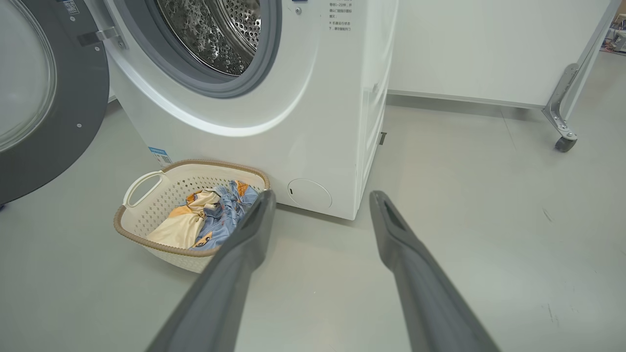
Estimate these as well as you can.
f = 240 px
What's the depth of the point at (138, 160) in this frame in mm? Tell me briefly.
Answer:
862 millimetres, roughly.
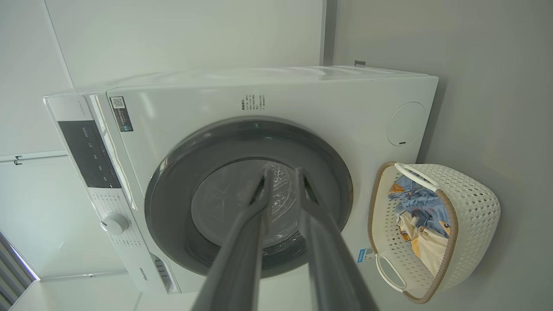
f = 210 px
What's the depth of the point at (193, 282) in this frame in mm? Tell me briefly.
Answer:
600 millimetres, roughly.
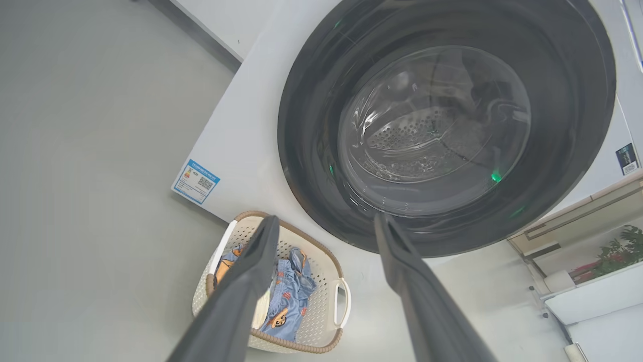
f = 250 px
What's the depth of the point at (400, 87) in this frame in mm? Tell me briefly.
Answer:
384 millimetres, roughly.
